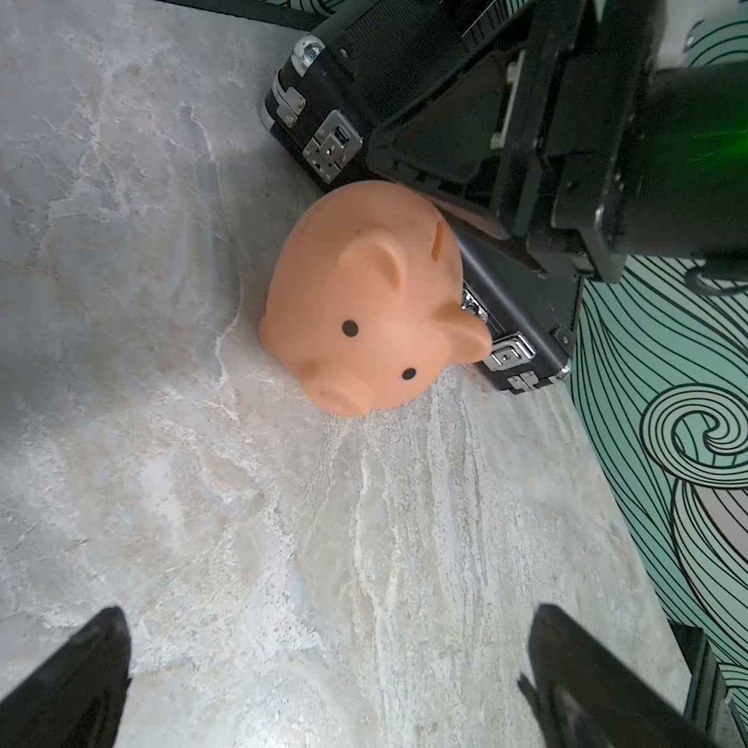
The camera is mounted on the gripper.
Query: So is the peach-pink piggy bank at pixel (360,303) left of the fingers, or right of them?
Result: right
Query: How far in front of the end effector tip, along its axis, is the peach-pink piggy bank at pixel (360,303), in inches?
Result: 4.8
